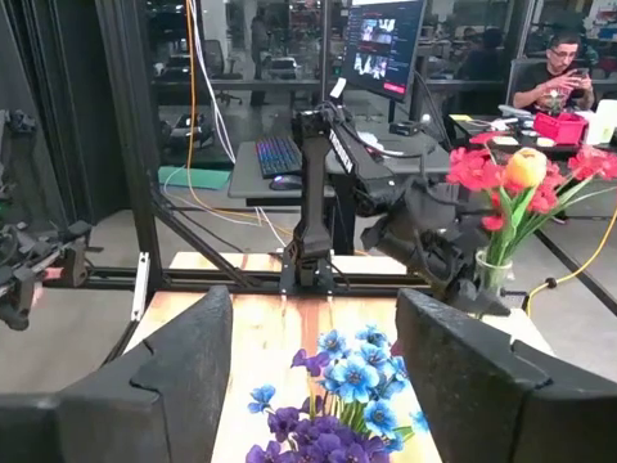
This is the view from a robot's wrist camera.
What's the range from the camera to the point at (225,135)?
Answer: About 3582 millimetres from the camera.
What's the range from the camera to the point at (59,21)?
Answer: About 2400 millimetres from the camera.
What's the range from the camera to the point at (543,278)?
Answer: About 2592 millimetres from the camera.
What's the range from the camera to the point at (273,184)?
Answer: About 1421 millimetres from the camera.
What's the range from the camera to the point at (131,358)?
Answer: About 66 millimetres from the camera.
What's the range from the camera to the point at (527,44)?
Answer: About 3386 millimetres from the camera.
